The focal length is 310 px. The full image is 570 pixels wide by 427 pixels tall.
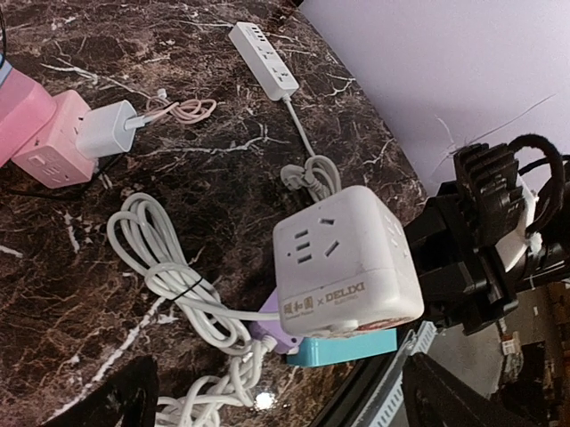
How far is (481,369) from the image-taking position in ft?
1.94

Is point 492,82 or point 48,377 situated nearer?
point 48,377

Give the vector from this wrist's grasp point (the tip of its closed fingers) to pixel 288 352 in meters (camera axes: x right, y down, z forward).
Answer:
(0.009, 0.091, 0.206)

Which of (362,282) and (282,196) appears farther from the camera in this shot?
(282,196)

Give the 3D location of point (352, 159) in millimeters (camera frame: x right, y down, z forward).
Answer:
(135, -99, 535)

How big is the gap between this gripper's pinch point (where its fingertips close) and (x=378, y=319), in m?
0.05

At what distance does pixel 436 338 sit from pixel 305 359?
36.1cm

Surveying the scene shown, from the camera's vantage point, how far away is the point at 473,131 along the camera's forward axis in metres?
0.61

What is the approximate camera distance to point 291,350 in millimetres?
295

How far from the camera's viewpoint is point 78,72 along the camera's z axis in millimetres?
287

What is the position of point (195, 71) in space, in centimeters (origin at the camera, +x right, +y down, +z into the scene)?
(-11.7, -20.4, 39.3)

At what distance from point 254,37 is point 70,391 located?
1.768 ft

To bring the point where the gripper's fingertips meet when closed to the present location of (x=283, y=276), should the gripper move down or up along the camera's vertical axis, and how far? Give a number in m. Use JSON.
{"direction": "up", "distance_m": 0.026}

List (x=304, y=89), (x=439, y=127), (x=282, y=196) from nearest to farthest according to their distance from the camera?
(x=282, y=196) → (x=304, y=89) → (x=439, y=127)

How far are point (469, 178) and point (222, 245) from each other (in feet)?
0.86

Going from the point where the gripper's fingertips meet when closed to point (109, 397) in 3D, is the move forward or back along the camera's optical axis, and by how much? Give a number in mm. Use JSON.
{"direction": "back", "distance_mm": 29}

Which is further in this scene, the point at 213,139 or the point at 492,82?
the point at 492,82

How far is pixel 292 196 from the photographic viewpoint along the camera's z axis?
0.41 meters

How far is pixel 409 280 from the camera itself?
12.5 centimetres

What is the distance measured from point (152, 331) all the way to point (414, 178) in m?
0.64

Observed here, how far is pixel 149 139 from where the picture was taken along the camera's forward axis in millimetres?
319

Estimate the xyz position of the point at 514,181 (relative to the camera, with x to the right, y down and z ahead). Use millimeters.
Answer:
(99, -14, 101)

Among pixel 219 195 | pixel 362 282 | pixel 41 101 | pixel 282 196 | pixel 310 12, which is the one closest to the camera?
pixel 362 282

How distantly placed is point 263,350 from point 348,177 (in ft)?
1.11

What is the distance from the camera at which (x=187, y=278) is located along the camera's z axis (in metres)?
0.26

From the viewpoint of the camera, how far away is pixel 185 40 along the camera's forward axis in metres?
0.41

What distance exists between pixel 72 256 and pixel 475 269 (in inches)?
12.26
